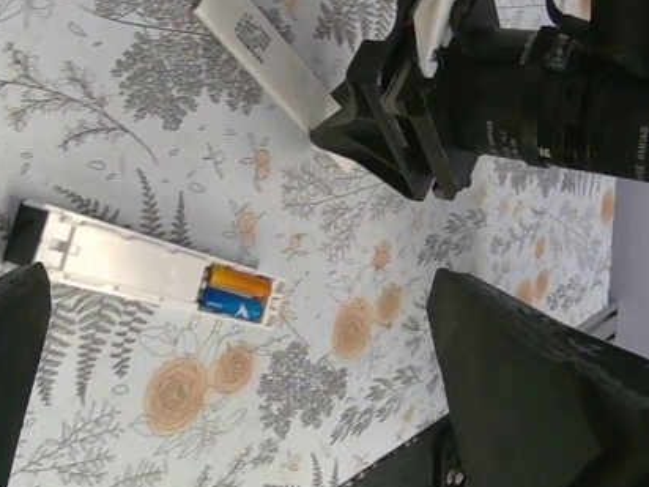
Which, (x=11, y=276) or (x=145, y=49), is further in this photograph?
(x=145, y=49)

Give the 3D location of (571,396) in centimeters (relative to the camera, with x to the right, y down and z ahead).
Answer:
(3.2, 2.0, 9.3)

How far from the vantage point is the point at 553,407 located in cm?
9.8

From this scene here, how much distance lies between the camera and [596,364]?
97 mm

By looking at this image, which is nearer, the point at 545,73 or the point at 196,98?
the point at 545,73

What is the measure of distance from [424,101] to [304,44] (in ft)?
0.410

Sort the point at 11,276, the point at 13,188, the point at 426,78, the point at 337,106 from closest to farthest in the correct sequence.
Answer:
the point at 11,276, the point at 13,188, the point at 426,78, the point at 337,106

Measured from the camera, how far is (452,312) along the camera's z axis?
0.466ft

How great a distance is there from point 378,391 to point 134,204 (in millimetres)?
256

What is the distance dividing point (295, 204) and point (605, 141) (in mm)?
180

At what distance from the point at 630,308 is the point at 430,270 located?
441 millimetres

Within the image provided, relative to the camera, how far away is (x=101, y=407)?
1.036ft

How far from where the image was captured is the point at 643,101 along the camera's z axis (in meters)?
0.258

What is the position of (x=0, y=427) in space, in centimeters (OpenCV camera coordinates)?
(-5.8, 3.3, 11.8)

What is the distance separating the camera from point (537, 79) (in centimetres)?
27.8

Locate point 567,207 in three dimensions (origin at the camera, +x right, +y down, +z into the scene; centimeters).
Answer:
(24.4, -3.8, 71.4)

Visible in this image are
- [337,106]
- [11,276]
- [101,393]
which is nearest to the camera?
[11,276]

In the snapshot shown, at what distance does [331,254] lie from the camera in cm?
43.2

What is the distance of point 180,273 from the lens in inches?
12.27

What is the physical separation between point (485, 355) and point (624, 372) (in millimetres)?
31

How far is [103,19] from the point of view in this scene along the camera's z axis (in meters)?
0.284

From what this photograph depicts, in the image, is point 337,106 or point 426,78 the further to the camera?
point 337,106

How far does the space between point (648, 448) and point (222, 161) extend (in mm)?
295
